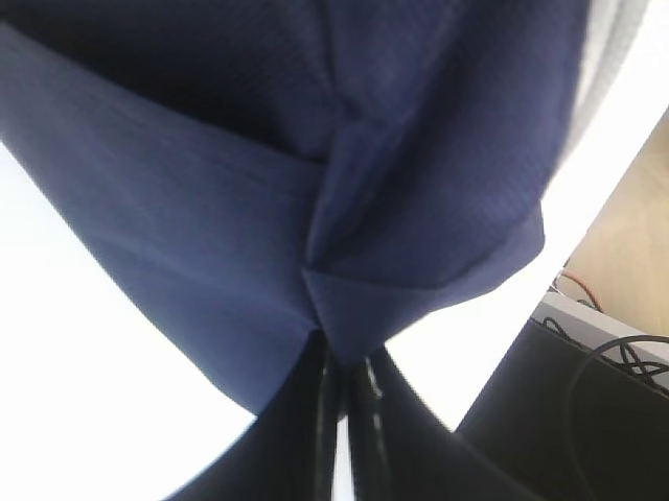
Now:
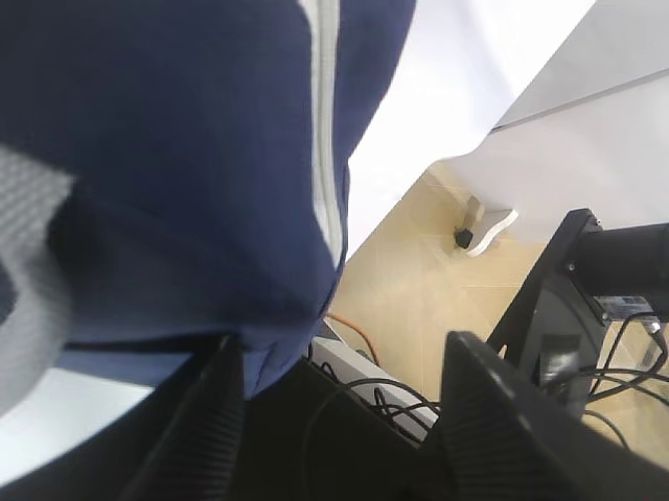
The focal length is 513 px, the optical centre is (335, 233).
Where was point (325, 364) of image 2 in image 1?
[548, 320]
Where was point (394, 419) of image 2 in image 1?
[654, 377]
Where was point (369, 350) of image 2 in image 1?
[590, 298]
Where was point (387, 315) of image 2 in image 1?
[606, 257]
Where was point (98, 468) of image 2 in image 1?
on the gripper
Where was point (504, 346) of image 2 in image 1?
out of view
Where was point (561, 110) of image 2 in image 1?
out of view
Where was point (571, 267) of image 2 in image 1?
out of view
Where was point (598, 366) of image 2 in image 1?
out of view
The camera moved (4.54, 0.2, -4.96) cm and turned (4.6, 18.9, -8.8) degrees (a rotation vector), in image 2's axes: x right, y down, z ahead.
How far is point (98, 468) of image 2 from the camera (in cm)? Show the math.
In image 1: it moves with the camera, so can't triangulate
Depth by eye ≈ 6.7 cm
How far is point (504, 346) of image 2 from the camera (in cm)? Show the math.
In image 1: out of view, so can't triangulate
Depth by eye ≈ 56.4 cm
